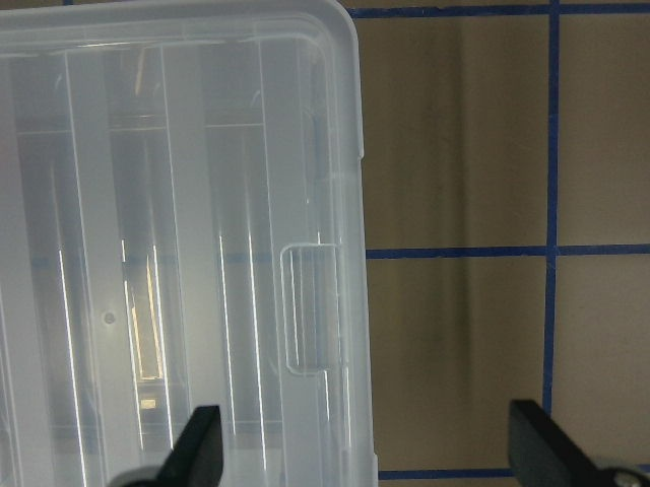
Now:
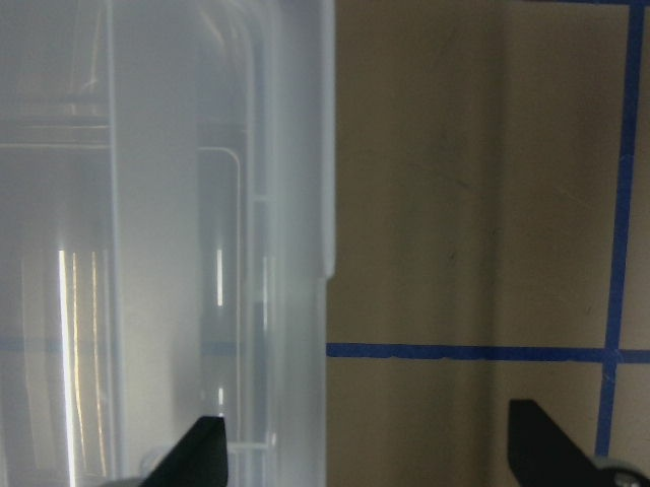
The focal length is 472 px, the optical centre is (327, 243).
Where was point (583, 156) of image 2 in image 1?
[523, 116]
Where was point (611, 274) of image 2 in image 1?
[547, 195]
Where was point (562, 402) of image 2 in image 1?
[519, 284]
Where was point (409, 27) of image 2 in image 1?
[403, 38]
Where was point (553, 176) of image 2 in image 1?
[503, 130]
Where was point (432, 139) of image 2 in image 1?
[421, 110]
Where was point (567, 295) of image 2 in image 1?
[518, 210]
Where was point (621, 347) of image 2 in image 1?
[558, 244]
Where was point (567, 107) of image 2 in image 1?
[510, 84]
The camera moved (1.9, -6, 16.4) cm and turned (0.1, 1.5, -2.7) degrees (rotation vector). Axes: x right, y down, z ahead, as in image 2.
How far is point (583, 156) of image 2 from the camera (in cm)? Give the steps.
In image 1: (523, 116)
Lens distortion: small
With the camera's turn undone = (523, 116) rotated by (-0.1, -1.5, 2.7) degrees = (514, 127)
Shift in x = 514 - 583 = -69 px
Pixels from centre = 514 - 327 = 187 px
Depth = (focal length * move right - pixels from centre * move ahead) / shift = (472 * 1.9 - 187 * 16.4) / (-69) = (896.8 - 3066.8) / (-69) = -2170 / (-69) = 31.4 cm
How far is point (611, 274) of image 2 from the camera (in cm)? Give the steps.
In image 1: (547, 195)
Lens distortion: small
With the camera's turn undone = (547, 195) rotated by (-0.1, -1.5, 2.7) degrees = (534, 206)
Shift in x = 534 - 611 = -77 px
Pixels from centre = 534 - 327 = 207 px
Depth = (focal length * move right - pixels from centre * move ahead) / shift = (472 * 1.9 - 207 * 16.4) / (-77) = (896.8 - 3394.8) / (-77) = -2498 / (-77) = 32.4 cm
